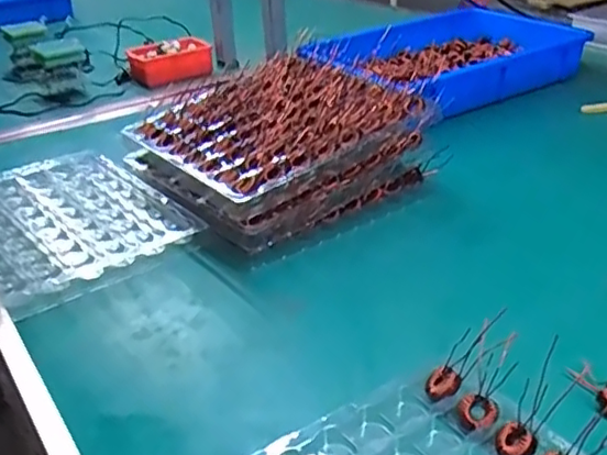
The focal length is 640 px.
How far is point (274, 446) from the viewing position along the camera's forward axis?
43.8cm

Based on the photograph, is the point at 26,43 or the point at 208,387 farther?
the point at 26,43

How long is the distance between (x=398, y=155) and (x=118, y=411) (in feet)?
1.455

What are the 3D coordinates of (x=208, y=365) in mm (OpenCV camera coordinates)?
(-79, 115, 535)

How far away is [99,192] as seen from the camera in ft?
2.592

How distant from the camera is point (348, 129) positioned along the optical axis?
72.1 cm

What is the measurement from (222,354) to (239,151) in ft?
0.872

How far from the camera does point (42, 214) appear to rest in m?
0.728

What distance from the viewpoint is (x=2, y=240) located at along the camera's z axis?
2.220 ft

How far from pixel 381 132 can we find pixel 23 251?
1.334ft

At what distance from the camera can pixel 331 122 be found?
73.9cm

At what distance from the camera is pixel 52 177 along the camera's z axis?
0.832 m

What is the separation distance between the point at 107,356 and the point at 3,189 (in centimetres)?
35.0

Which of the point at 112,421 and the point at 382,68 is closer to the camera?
the point at 112,421

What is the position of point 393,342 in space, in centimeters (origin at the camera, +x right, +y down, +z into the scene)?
(7.9, 10.1, 56.7)

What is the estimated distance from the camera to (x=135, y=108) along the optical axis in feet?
3.807

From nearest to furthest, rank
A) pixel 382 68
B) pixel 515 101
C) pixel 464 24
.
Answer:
pixel 515 101 → pixel 382 68 → pixel 464 24

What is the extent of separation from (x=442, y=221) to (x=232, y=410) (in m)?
0.343

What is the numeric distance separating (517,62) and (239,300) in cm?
67.0

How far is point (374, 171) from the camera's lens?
2.472 ft

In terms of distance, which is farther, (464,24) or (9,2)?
(9,2)

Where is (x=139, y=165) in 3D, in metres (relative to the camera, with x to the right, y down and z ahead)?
(-0.215, -0.081, 0.842)

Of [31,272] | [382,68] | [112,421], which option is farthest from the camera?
[382,68]
